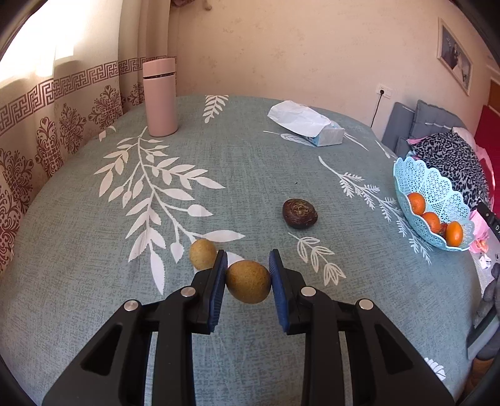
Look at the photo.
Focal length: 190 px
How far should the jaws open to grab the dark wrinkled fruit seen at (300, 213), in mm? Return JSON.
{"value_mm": 40}
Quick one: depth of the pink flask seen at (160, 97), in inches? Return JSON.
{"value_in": 11.6}
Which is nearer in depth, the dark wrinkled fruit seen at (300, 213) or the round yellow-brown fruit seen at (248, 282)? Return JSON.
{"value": "round yellow-brown fruit"}
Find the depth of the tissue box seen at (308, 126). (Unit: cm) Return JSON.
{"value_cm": 34.7}
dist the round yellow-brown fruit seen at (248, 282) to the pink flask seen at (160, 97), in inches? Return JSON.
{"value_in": 14.0}
